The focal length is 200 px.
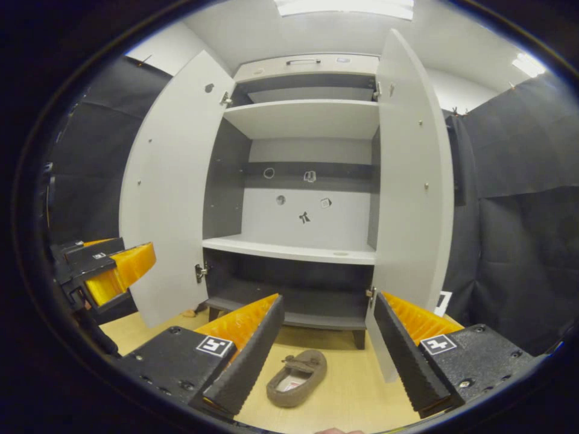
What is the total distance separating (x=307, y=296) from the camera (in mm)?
563

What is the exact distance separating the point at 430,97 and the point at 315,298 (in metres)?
0.616

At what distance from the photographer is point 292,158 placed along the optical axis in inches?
28.57

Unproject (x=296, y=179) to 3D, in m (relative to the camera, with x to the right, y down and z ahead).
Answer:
(0.023, -0.159, 0.719)

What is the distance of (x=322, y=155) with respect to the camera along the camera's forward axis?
693 millimetres

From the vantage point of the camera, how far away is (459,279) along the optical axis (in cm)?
73.1

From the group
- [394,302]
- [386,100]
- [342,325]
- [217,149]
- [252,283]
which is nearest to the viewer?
[394,302]

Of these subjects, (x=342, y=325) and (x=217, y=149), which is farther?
(x=217, y=149)

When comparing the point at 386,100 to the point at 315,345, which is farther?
the point at 315,345

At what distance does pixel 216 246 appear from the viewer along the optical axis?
0.492 meters

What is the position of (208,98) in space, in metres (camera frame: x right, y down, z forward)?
(-0.249, -0.375, 0.414)

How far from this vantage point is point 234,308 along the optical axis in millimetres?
468

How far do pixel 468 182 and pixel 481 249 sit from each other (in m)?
0.458

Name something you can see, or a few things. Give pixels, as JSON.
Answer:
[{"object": "brown shoe", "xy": [297, 378]}, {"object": "cabinet", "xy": [293, 249]}]

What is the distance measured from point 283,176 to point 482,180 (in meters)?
1.107

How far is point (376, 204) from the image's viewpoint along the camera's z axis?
1.790 feet

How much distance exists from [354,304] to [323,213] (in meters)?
0.370

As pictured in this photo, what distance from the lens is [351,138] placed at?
2.157 feet
